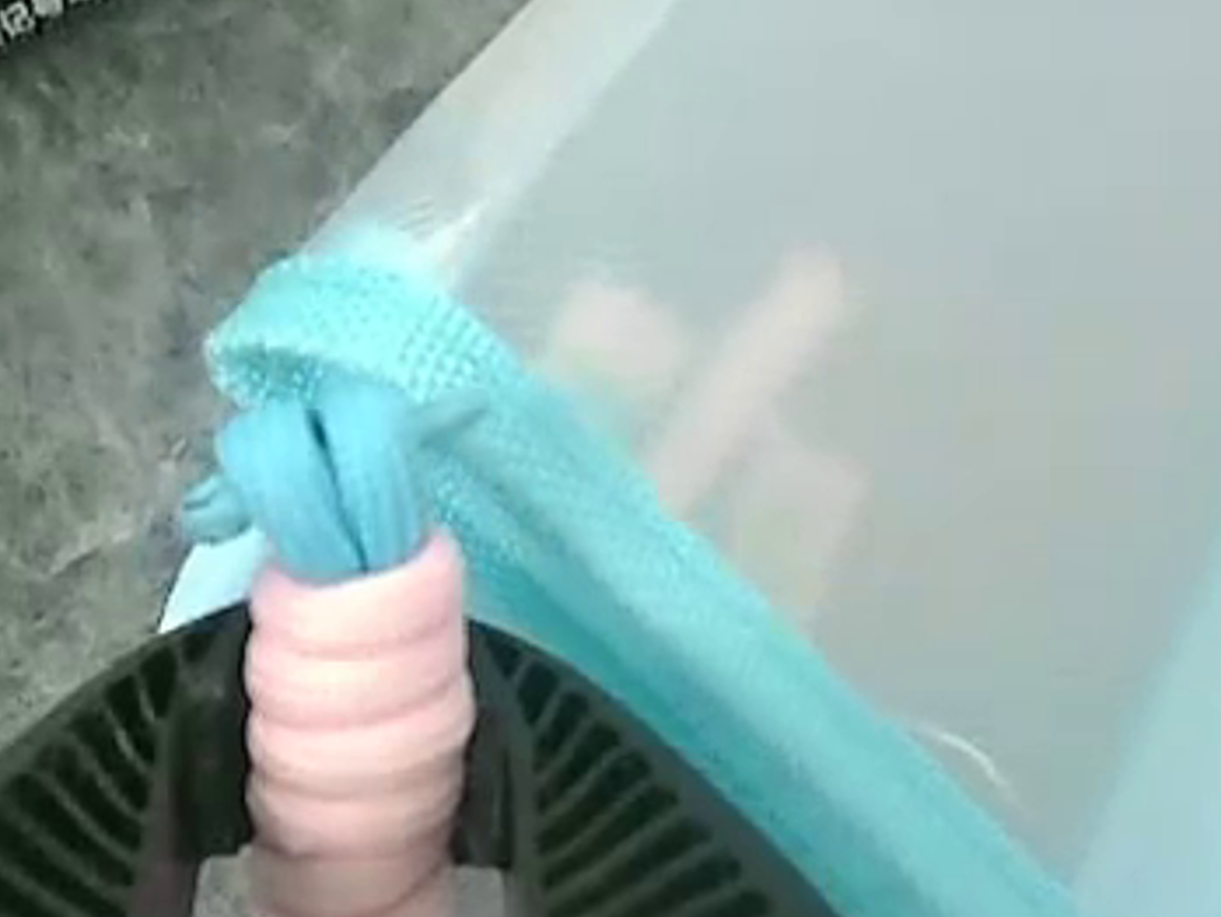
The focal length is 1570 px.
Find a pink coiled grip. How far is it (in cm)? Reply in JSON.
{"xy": [358, 691], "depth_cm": 12.1}
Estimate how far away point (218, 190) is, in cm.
23.2
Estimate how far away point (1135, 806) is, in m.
0.228
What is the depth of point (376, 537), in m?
0.123
